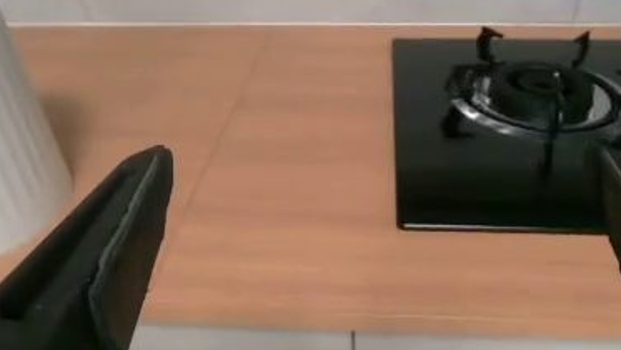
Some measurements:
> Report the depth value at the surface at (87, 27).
88.6 cm
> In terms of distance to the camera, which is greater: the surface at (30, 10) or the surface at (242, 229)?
The surface at (30, 10)
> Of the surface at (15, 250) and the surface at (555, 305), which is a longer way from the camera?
The surface at (15, 250)
